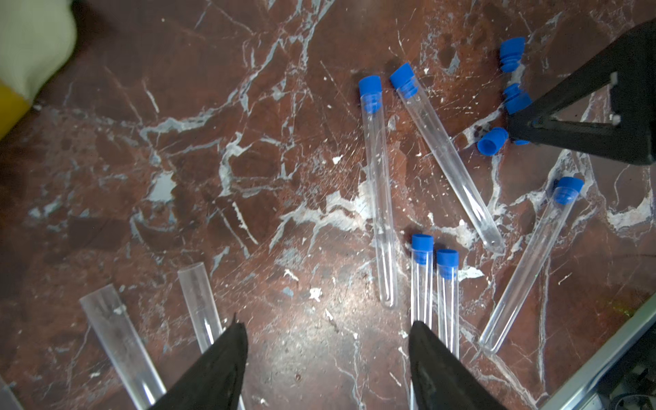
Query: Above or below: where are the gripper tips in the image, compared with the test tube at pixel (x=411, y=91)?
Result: Below
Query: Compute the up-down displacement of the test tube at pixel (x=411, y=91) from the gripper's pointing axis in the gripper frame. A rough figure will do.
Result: Up: 3 inches
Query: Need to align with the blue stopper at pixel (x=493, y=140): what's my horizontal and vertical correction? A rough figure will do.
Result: Right: 5 inches / up: 2 inches
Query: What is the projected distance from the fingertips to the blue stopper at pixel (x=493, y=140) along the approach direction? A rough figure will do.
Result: 5 inches
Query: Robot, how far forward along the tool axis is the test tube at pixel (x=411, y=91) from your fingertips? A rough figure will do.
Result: 5 inches
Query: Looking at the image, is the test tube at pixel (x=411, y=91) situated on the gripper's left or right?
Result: Right
